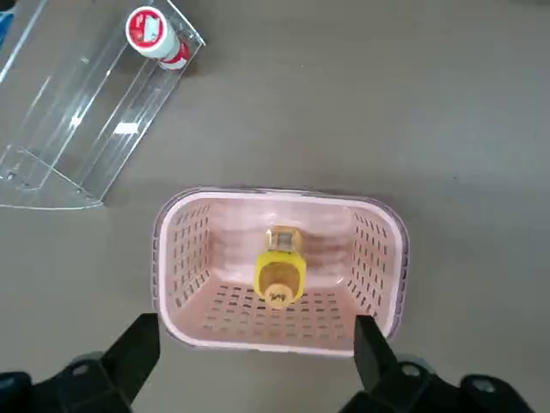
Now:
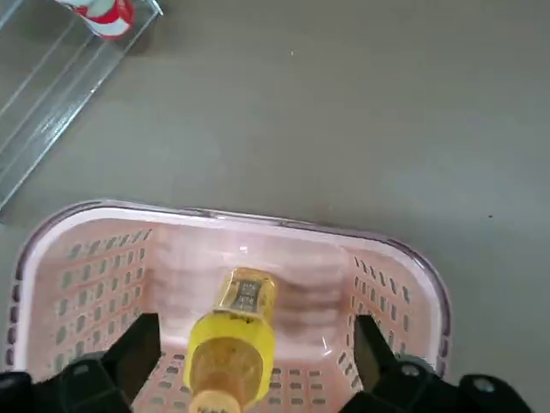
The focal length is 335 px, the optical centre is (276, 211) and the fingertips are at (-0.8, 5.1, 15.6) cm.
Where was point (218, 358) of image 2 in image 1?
[275, 271]
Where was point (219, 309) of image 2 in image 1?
[270, 248]
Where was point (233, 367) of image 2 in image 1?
[285, 275]
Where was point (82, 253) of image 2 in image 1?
[182, 221]
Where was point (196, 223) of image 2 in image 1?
[248, 197]
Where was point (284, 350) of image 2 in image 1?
[309, 280]
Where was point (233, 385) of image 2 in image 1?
[286, 282]
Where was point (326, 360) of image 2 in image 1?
[339, 286]
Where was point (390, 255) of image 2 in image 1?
[372, 210]
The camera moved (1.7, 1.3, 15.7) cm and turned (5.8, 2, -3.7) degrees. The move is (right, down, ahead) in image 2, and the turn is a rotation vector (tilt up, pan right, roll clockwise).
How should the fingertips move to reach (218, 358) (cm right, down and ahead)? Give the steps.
Match in image 1: (275, 271)
Lens distortion: small
With the camera's turn undone = (275, 271) rotated by (-5.8, -2, 3.7) degrees = (258, 306)
Shift in y = 306 - 358 = -52 px
Pixels from centre = 306 - 211 = 95 px
Depth = (focal length · move down - pixels from centre · move ahead) / shift = (335 · 1.3 - 95 · 15.7) / (-52) = (435.5 - 1491.5) / (-52) = -1056 / (-52) = 20.3 cm
Right of the camera = (x - centre x) · depth / focal length = (218 - 276) · 20.3 / 335 = -3.5 cm
Down from the camera = (y - centre y) · depth / focal length = (358 - 211) · 20.3 / 335 = 8.9 cm
Offset = (right, down, depth) - fingertips = (-3.5, 8.9, 20.3) - (-0.8, 5.1, 15.6) = (-2.7, 3.8, 4.7) cm
Between the fingers? no
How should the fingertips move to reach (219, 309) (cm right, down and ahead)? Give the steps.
Match in image 1: (270, 248)
Lens distortion: small
With the camera's turn undone = (270, 248) rotated by (-5.8, -2, 3.7) degrees = (255, 282)
Shift in x = 255 - 219 = 36 px
Pixels from centre = 255 - 276 = -21 px
Depth = (focal length · move right - pixels from centre · move ahead) / shift = (335 · 1.7 - (-21) · 15.7) / 36 = (569.5 - (-329.7)) / 36 = 899.2 / 36 = 25.0 cm
Right of the camera = (x - centre x) · depth / focal length = (219 - 276) · 25.0 / 335 = -4.3 cm
Down from the camera = (y - centre y) · depth / focal length = (309 - 211) · 25.0 / 335 = 7.3 cm
Offset = (right, down, depth) - fingertips = (-4.3, 7.3, 25.0) - (-0.8, 5.1, 15.6) = (-3.5, 2.2, 9.4) cm
Between the fingers? no
